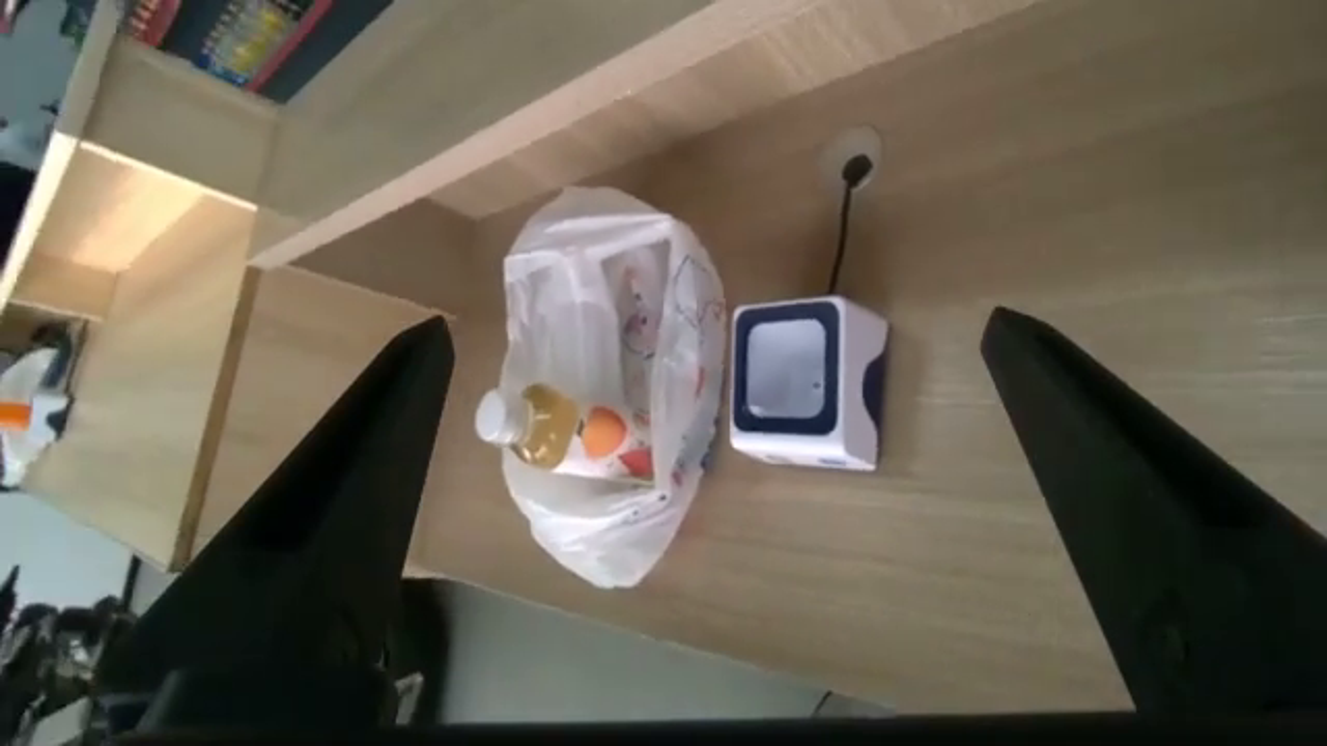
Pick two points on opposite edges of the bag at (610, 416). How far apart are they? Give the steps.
Actual size ≈ 34.8 cm
Edge pixels: (604, 587), (618, 192)
Apparent size = sqrt((618 - 604)^2 + (587 - 192)^2) = 395 px
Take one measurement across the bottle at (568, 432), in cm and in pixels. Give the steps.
Actual size ≈ 5.6 cm
Edge pixels: (555, 471), (578, 404)
Apparent size = sqrt((578 - 555)^2 + (471 - 404)^2) = 71 px
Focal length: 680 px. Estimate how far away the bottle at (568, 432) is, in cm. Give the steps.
Depth = focal length * actual size / apparent size = 680 * 5.6 / 71 = 53.6 cm
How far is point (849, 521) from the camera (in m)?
0.46
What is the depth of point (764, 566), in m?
0.49
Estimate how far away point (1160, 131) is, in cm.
39.9
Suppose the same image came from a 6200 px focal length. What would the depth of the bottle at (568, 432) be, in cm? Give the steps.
Depth = focal length * actual size / apparent size = 6200 * 5.6 / 71 = 489.0 cm
